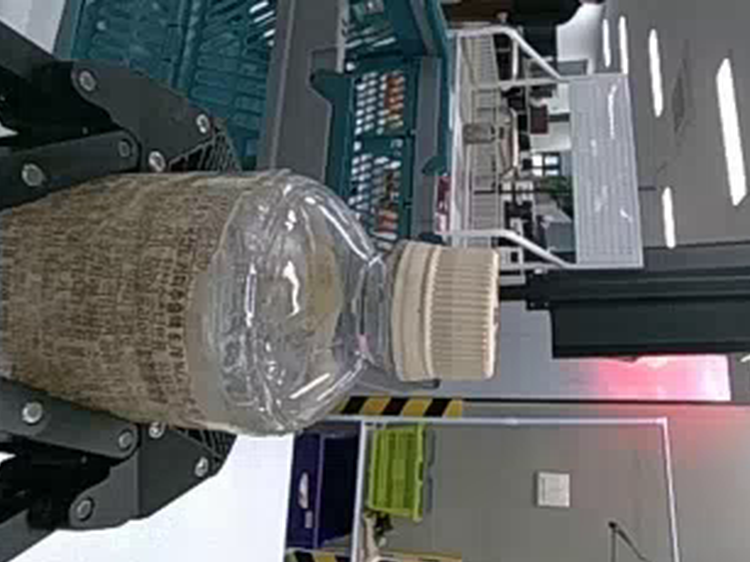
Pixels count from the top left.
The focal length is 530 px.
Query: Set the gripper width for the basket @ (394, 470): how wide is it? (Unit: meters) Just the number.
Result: 0.22
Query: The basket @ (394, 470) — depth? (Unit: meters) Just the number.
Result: 1.96
